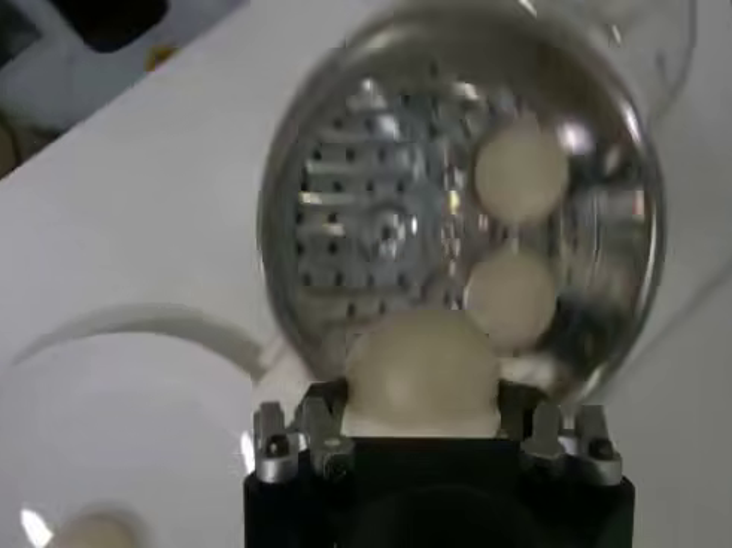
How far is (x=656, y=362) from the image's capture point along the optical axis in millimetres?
614

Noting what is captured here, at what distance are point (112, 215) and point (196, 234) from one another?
2.96 inches

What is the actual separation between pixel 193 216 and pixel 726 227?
0.663 m

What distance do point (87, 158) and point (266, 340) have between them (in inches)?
9.33

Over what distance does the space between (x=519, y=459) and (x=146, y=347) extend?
1.347 feet

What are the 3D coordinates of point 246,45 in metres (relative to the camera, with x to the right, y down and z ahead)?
(-0.116, -0.224, 0.485)

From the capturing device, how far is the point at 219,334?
0.500 m

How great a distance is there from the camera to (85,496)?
1.591ft

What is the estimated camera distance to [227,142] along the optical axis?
48.8cm

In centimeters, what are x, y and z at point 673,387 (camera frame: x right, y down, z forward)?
(38.9, 14.4, 58.8)

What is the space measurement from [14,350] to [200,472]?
0.205m

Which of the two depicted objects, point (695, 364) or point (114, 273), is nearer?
point (114, 273)

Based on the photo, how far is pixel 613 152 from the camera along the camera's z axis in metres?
0.356

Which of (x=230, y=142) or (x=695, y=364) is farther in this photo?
(x=695, y=364)

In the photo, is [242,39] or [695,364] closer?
[242,39]

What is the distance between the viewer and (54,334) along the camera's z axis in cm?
47.1

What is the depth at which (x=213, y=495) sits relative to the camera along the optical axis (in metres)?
0.506

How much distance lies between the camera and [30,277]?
0.464 m

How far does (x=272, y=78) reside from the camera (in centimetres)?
49.2

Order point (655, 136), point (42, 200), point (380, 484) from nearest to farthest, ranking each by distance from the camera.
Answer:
1. point (380, 484)
2. point (42, 200)
3. point (655, 136)

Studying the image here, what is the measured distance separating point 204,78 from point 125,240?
0.173m

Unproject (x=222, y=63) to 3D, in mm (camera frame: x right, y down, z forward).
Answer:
(-138, -204, 482)

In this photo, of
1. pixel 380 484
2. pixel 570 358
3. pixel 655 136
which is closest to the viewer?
pixel 380 484
